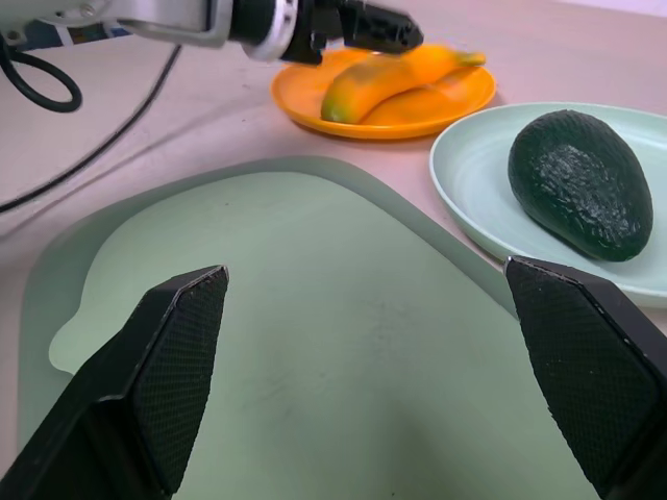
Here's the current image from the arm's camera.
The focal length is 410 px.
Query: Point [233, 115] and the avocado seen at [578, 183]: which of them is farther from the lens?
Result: Point [233, 115]
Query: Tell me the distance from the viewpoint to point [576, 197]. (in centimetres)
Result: ~20.8 cm
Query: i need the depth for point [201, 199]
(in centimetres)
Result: ~27.3 cm
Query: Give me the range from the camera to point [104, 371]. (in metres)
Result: ~0.061 m
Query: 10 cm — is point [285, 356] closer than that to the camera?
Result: Nope
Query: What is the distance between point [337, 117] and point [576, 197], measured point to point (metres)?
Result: ~0.189 m
